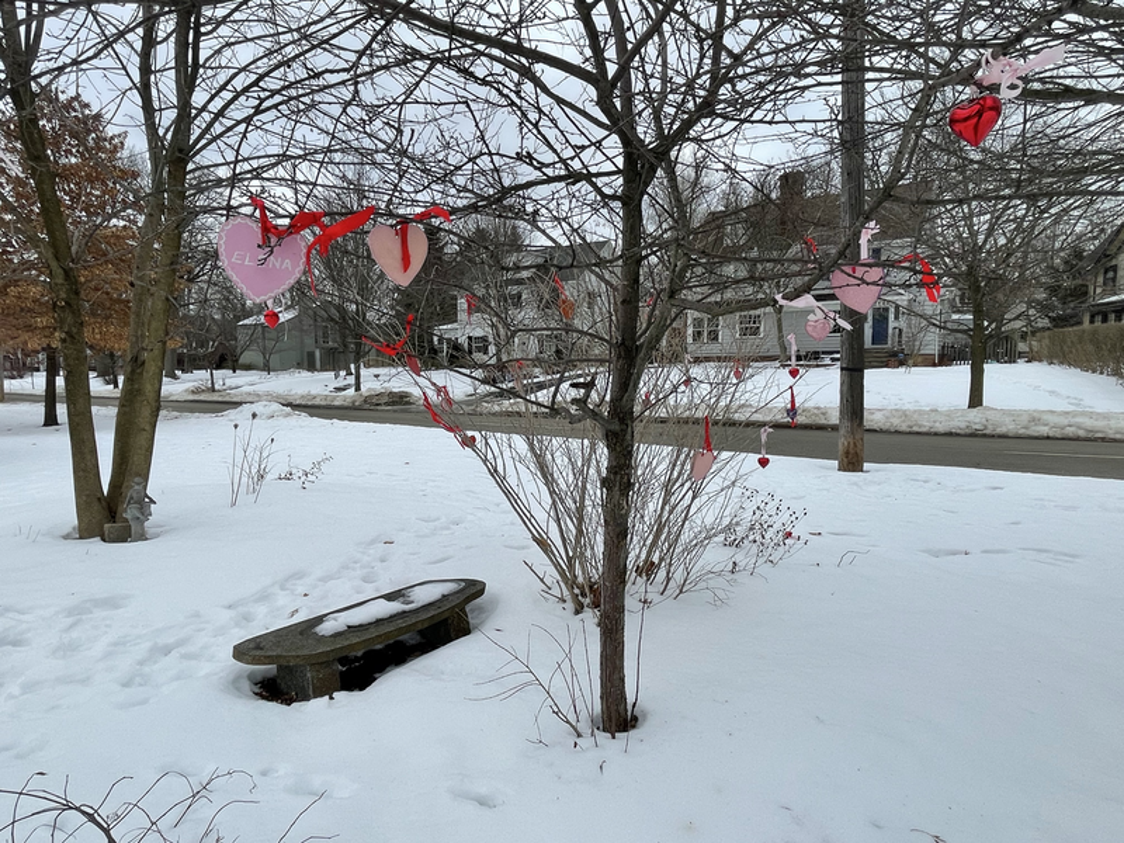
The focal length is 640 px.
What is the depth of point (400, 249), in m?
2.059
